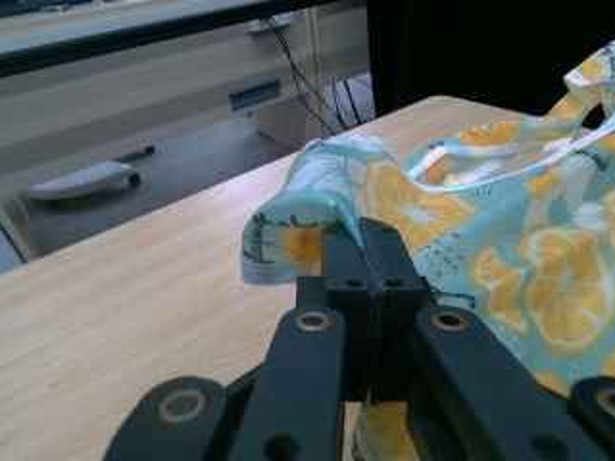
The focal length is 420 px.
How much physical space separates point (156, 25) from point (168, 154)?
115.1cm

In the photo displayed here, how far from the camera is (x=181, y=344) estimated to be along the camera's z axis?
1.036ft

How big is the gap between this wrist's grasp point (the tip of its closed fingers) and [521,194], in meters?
0.112

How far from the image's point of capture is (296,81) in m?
1.612

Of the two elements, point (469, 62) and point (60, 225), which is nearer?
point (469, 62)

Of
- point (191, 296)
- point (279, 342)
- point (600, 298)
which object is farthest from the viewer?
point (191, 296)

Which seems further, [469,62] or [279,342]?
[469,62]

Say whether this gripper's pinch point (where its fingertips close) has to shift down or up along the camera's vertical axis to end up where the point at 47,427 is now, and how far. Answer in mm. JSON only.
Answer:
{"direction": "down", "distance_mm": 121}

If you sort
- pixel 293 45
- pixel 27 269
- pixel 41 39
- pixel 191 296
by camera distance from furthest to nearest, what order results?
pixel 293 45 → pixel 41 39 → pixel 27 269 → pixel 191 296

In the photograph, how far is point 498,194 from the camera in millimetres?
187

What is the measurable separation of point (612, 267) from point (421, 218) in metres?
0.085

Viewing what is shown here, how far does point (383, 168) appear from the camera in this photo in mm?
174

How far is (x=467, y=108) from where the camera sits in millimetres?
629

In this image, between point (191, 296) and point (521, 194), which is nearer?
point (521, 194)

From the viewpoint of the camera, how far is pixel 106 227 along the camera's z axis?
1599 millimetres

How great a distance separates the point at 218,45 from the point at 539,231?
1406mm

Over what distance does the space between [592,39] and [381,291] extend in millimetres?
1288

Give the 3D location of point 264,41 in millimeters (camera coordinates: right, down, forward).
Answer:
(-151, -664, 1462)

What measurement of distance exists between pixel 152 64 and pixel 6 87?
0.392 metres

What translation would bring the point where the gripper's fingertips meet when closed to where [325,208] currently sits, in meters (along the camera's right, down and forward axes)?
(-0.006, -0.014, 0.001)

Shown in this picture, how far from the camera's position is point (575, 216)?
0.628 ft

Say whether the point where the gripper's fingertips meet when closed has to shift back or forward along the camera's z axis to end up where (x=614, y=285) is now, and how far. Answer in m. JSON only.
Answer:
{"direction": "forward", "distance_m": 0.059}

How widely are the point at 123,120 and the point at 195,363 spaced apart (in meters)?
1.224

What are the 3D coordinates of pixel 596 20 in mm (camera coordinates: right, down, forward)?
(714, -520, 1010)

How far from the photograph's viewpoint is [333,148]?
0.538ft

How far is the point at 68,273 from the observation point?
1.338 ft

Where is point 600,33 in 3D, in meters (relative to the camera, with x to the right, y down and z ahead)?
(0.729, -0.490, 1.018)
